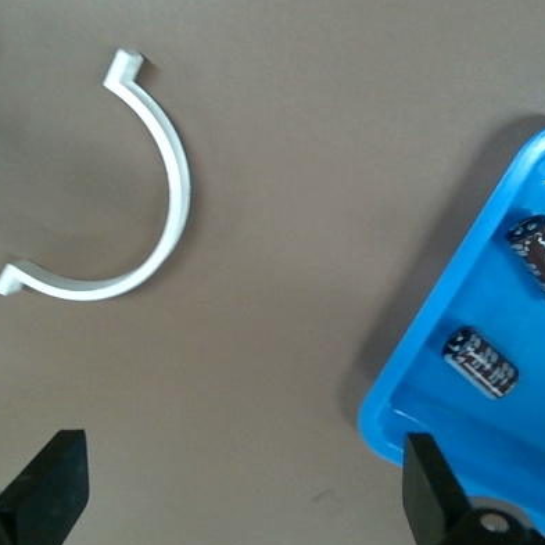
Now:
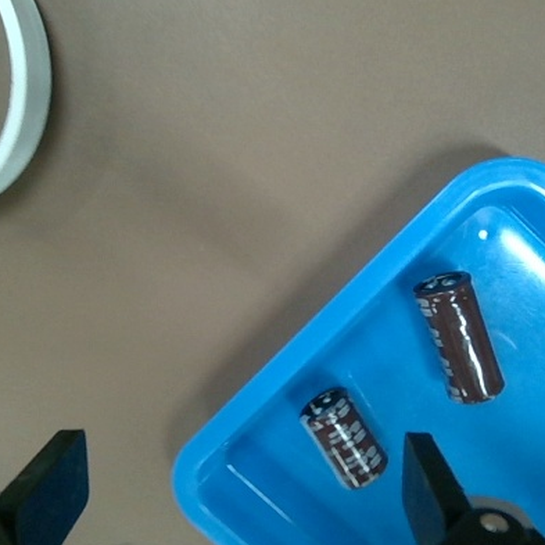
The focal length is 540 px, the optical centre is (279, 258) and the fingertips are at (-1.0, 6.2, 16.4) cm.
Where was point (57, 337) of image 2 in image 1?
[236, 349]
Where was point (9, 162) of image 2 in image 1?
[177, 231]
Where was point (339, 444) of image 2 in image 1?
[480, 368]
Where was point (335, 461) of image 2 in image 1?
[480, 381]
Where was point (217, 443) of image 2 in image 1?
[386, 394]
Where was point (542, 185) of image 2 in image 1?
out of view
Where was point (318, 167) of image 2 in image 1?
[407, 167]
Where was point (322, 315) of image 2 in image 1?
[445, 278]
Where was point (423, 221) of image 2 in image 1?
[503, 188]
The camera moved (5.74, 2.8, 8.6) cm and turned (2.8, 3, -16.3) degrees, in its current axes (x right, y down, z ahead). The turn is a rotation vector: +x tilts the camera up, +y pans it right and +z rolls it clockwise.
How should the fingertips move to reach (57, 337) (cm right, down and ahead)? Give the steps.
Same point in image 1: (236, 349)
Lens distortion: small
With the camera's turn undone = (236, 349) rotated by (-2.8, -3, 16.3) degrees = (179, 357)
Parallax in x = 179 - 57 = 122 px
Pixels from centre = 179 - 279 = -100 px
Depth = (focal length * move right - pixels from centre * move ahead) / parallax = (540 * 5.74 - (-100) * 8.6) / 122 = (3099.6 - (-860)) / 122 = 3959.6 / 122 = 32.5 cm
Right of the camera = (x - centre x) * depth / focal length = (57 - 279) * 32.5 / 540 = -13.4 cm
Down from the camera = (y - centre y) * depth / focal length = (337 - 258) * 32.5 / 540 = 4.8 cm
From the fingertips = (right, down, depth) - fingertips = (-13.4, 4.8, 32.5) - (-1.0, 6.2, 16.4) = (-12.4, -1.4, 16.1) cm
If I closed now, would that point be between the fingertips? no
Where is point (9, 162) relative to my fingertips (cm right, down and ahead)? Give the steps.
Same point in image 1: (177, 231)
Lens distortion: small
With the camera's turn undone = (177, 231) rotated by (-2.8, -3, 16.3) degrees = (156, 225)
Parallax in x = 156 - 9 = 147 px
Pixels from centre = 156 - 279 = -123 px
Depth = (focal length * move right - pixels from centre * move ahead) / parallax = (540 * 5.74 - (-123) * 8.6) / 147 = (3099.6 - (-1057.8)) / 147 = 4157.4 / 147 = 28.3 cm
Right of the camera ≈ -14.3 cm
Down from the camera ≈ -5.1 cm
From the fingertips = (right, down, depth) - fingertips = (-14.3, -5.1, 28.3) - (-1.0, 6.2, 16.4) = (-13.3, -11.3, 11.9) cm
If I closed now, would that point be between the fingertips? no
